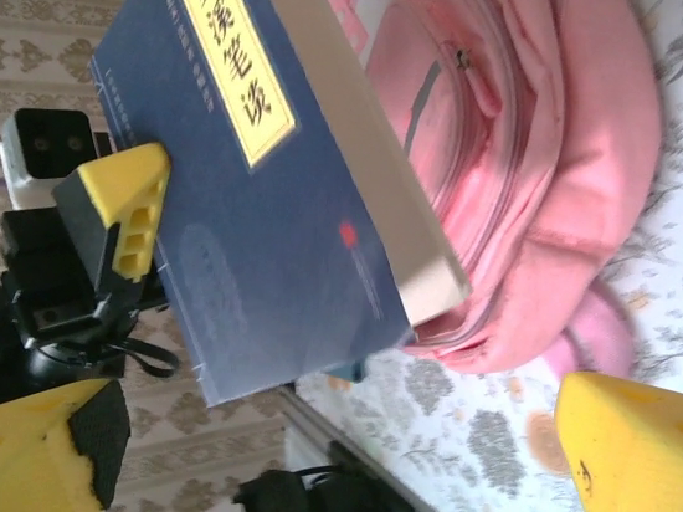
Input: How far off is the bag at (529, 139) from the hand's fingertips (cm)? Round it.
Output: Roughly 19 centimetres.
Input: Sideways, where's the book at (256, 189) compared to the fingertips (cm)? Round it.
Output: About 3 centimetres to the left.
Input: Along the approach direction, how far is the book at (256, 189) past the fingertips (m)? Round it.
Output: 0.10 metres more.
